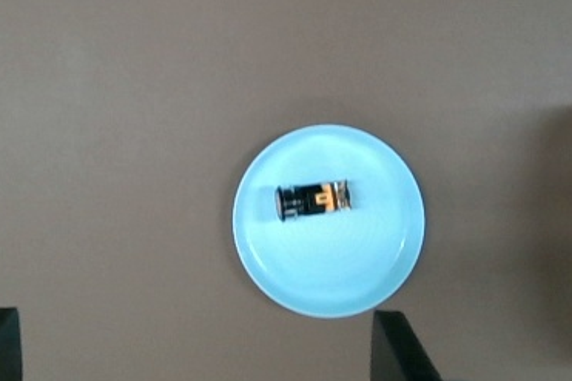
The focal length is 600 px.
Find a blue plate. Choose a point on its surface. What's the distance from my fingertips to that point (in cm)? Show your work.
Where the fingertips would meet: at (195, 343), depth: about 16.4 cm
Blue plate: at (336, 264), depth: about 59.4 cm
Forward = object depth - fingertip depth = 59.4 - 16.4 = 43.0 cm
Right of the fingertips: about 11.3 cm
Down from the fingertips: about 8.4 cm
Straight-line distance = sqrt(forward^2 + right^2 + down^2) = sqrt(43.0^2 + 11.3^2 + 8.4^2) = 45.2 cm
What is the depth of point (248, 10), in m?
0.612
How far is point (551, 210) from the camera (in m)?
0.594
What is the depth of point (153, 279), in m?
0.604
